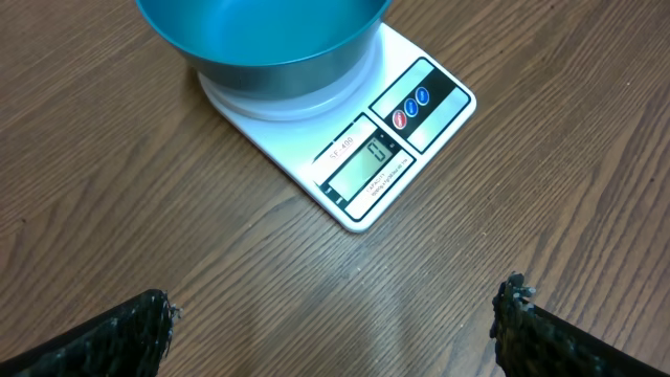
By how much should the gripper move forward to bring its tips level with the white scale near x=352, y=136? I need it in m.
0.178 meters.
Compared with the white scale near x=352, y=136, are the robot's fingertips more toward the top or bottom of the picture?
Bottom.
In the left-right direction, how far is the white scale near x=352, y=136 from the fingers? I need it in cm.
Right 1.2 centimeters.
